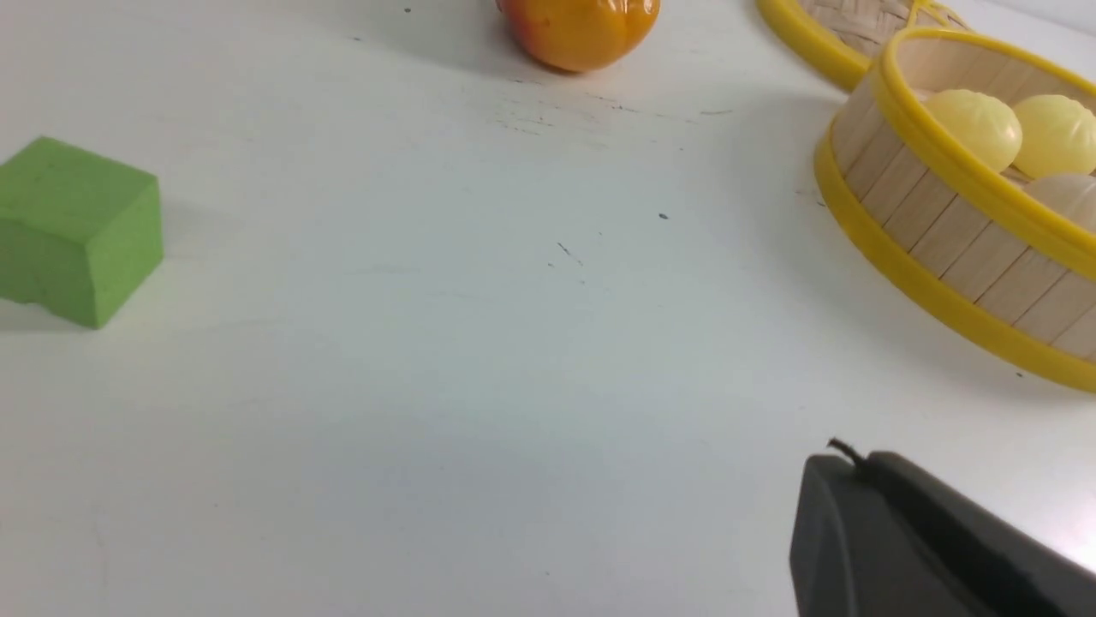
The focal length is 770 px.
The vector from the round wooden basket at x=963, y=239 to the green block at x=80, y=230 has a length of 34.2 centimetres.
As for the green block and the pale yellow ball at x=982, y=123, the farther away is the pale yellow ball.
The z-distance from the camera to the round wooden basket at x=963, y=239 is 34.9 centimetres.
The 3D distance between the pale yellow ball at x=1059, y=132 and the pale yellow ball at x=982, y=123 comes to 7.1 centimetres.
